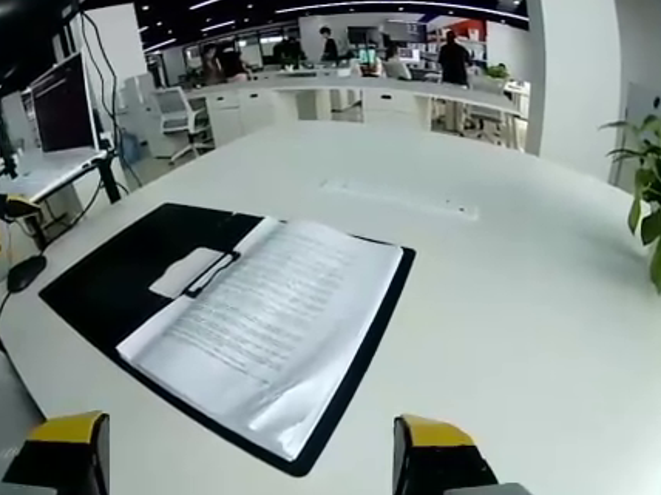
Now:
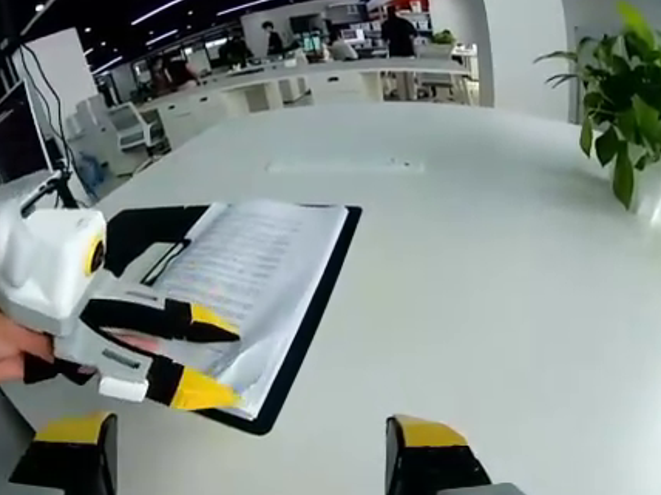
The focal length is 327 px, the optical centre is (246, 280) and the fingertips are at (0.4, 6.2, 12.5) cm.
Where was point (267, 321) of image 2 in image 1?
[316, 359]
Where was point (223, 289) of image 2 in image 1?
[272, 316]
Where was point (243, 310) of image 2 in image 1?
[292, 342]
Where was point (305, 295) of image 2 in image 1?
[355, 337]
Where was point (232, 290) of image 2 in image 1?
[282, 319]
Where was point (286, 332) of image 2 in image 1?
[334, 374]
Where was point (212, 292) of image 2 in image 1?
[261, 317]
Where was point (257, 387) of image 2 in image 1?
[301, 427]
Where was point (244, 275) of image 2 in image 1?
[295, 304]
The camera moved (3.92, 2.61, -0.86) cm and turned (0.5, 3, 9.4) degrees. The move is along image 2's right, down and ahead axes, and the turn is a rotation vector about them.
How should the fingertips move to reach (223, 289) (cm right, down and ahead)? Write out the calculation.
In image 1: (272, 316)
Lens distortion: small
Without the rotation = (272, 316) rotated by (-0.5, -3, -9.4) degrees = (261, 315)
Shift in x = 261 − 223 = 38 px
Pixels from centre = 261 − 246 = 15 px
Depth = (focal length × move right − pixels from centre × move ahead) ÷ shift = (327 × 3.92 − 15 × (-0.86)) ÷ 38 = (1281.84 − (-12.9)) ÷ 38 = 1294.74 ÷ 38 = 34.1 cm
Right of the camera = (x − centre x) × depth ÷ focal length = (223 − 246) × 34.1 ÷ 327 = -2.4 cm
Down from the camera = (y − centre y) × depth ÷ focal length = (289 − 280) × 34.1 ÷ 327 = 0.9 cm
Offset = (right, down, depth) − fingertips = (-2.4, 0.9, 34.1) − (0.4, 6.2, 12.5) = (-2.8, -5.3, 21.6) cm
Between the fingers? no
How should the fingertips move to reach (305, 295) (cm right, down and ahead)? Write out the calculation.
In image 1: (355, 337)
Lens distortion: too large to triangulate
Depth by eye ≈ 30.3 cm
Right of the camera = (x − centre x) × depth ÷ focal length = (305 − 246) × 30.3 ÷ 327 = 5.5 cm
Down from the camera = (y − centre y) × depth ÷ focal length = (295 − 280) × 30.3 ÷ 327 = 1.4 cm
Offset = (right, down, depth) − fingertips = (5.5, 1.4, 30.3) − (0.4, 6.2, 12.5) = (5.1, -4.8, 17.8) cm
Between the fingers? no
